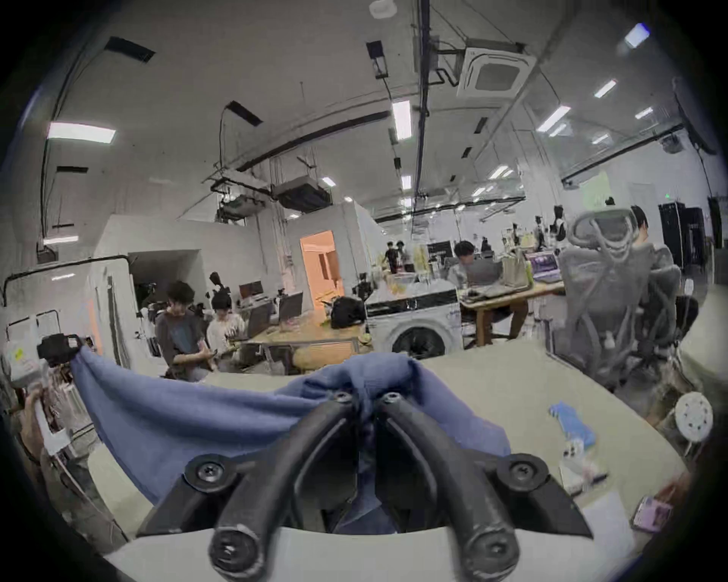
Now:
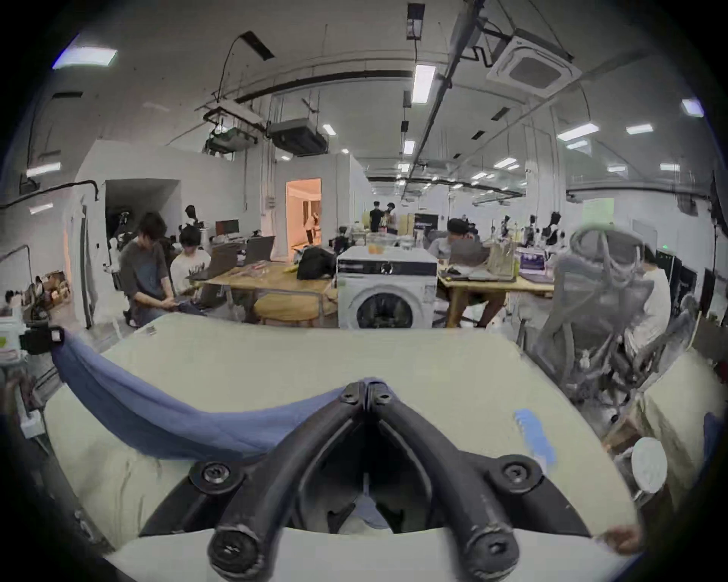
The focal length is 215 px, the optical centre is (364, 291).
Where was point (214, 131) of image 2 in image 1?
[223, 200]
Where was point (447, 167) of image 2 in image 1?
[447, 192]
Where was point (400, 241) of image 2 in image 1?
[418, 276]
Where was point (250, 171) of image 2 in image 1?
[264, 233]
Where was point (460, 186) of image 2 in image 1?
[463, 207]
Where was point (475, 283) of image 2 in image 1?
[495, 300]
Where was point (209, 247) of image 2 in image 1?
[239, 311]
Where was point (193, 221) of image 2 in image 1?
[219, 287]
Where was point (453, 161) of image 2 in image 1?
[451, 184]
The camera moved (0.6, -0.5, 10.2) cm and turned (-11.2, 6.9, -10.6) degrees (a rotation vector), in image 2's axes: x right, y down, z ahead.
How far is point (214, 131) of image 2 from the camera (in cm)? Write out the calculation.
Match in image 1: (223, 200)
Lens distortion: too large to triangulate
Estimated depth ≈ 345.2 cm
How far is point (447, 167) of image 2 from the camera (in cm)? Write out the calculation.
Match in image 1: (447, 192)
Lens distortion: too large to triangulate
Estimated depth ≈ 659.1 cm
